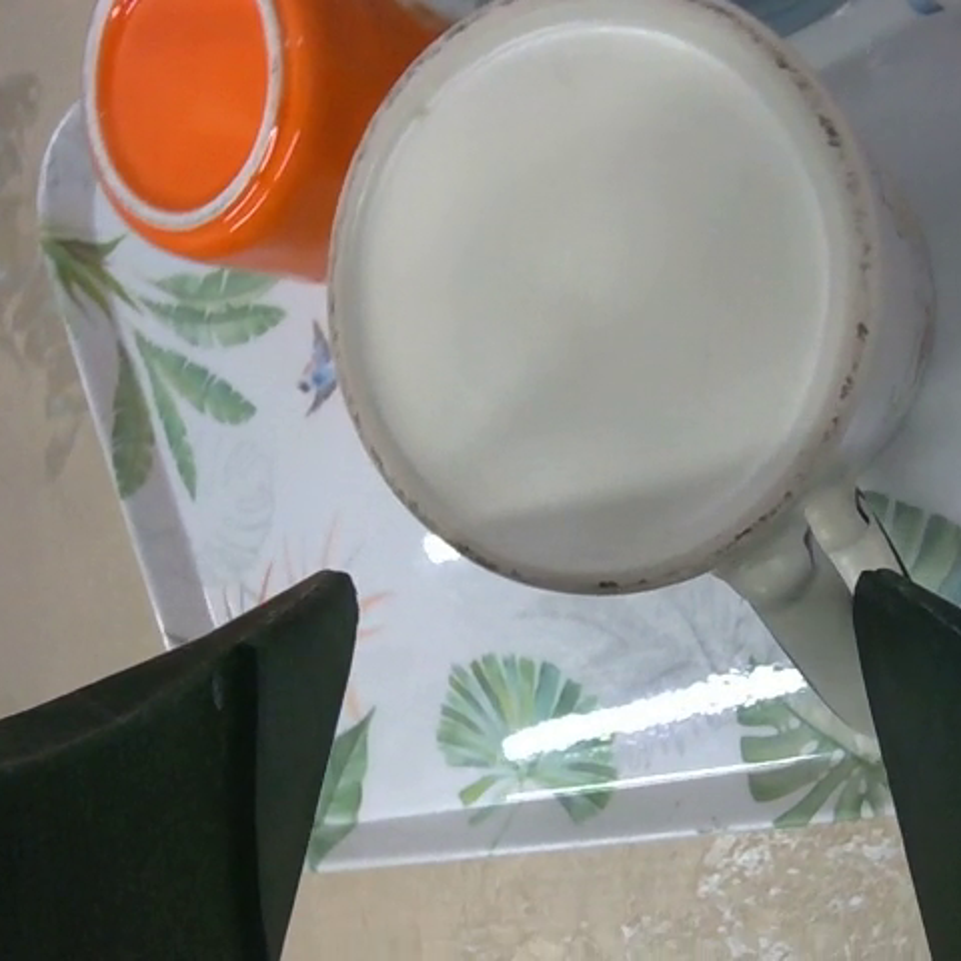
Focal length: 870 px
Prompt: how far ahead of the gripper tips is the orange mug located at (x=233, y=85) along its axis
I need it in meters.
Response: 0.115 meters.

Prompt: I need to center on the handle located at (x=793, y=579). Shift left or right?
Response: Right.

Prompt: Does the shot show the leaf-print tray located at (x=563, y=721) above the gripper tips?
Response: No.

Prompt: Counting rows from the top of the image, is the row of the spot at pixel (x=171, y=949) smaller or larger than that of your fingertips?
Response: Larger.

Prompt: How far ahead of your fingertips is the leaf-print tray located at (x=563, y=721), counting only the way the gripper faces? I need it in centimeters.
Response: 4.0 centimeters.

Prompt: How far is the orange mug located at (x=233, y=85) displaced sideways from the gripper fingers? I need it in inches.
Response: Left: 3.4 inches.

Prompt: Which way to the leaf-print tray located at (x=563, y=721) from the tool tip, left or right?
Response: Left.

